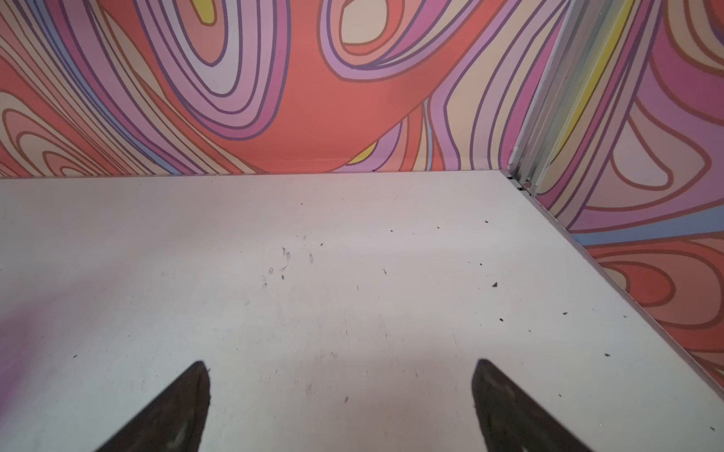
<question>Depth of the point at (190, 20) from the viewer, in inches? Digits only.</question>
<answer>12.4</answer>
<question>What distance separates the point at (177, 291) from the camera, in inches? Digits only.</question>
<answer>9.3</answer>
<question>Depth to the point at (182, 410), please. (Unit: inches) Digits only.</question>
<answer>2.9</answer>
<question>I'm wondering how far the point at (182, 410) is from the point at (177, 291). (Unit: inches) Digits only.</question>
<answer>7.8</answer>
